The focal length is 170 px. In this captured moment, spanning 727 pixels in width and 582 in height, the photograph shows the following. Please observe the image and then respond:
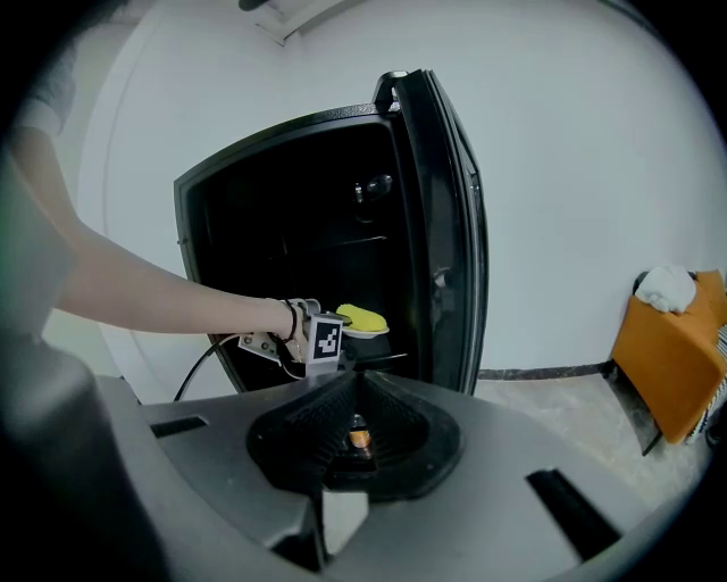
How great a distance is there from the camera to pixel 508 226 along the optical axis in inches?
22.07

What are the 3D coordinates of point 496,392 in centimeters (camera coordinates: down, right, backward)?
(60.6, 77.4, -76.7)

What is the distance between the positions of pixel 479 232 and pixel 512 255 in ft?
1.090

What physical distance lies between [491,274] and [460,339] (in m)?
0.666

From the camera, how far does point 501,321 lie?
0.702 meters

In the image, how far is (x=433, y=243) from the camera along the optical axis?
165 mm

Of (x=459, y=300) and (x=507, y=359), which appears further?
(x=507, y=359)

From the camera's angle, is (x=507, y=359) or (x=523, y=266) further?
(x=507, y=359)

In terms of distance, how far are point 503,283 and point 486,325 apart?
0.748 ft

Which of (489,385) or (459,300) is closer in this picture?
(459,300)

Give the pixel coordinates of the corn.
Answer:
(359,316)

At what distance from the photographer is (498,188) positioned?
0.521 metres

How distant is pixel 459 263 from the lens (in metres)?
0.160

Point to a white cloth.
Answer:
[667,289]

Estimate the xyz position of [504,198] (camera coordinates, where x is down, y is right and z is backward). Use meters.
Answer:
(-0.362, 0.560, -0.526)

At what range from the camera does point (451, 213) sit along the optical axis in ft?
0.489

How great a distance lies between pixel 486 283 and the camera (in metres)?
0.475

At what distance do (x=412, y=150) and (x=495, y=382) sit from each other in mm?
1231

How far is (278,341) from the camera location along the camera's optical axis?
226 mm

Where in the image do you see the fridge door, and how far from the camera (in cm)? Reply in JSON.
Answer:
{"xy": [444, 226], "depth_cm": 15.6}
